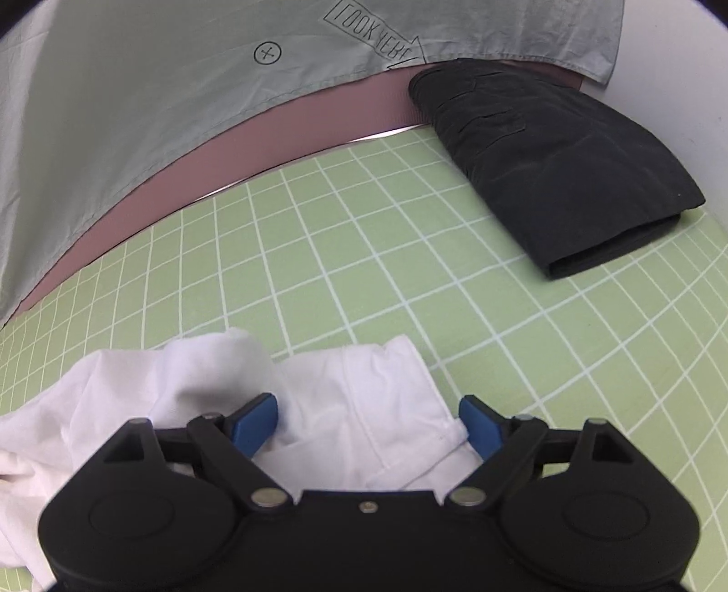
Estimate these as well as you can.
Q1. What distance separates pixel (363, 178) from the camera? A rough figure will do. Write numbers in words.
A1. Twenty-nine centimetres

Q2. How distant is pixel (519, 370) from pixel (502, 76)? A rough figure will do. Write numbers in words.
A2. Thirty-one centimetres

Q3. I'm trying to figure out if pixel (616, 416) or pixel (604, 101) is closer to the camera. Which?
A3. Pixel (616, 416)

Q4. Is pixel (519, 370) more remote from the camera than pixel (502, 76)? Reply YES or NO.
A4. NO

Q5. How much distance separates the camera from pixel (388, 27)? A rough figure will do. Write numbers in words.
A5. Twenty-seven centimetres

Q6. What depth would a depth sensor at the camera report for pixel (154, 219)? A rough figure will do. Write numbers in words.
A6. Thirty-one centimetres

Q7. distance from pixel (388, 27) to pixel (154, 219)? A rough figure will do. Write numbers in words.
A7. Thirty-three centimetres

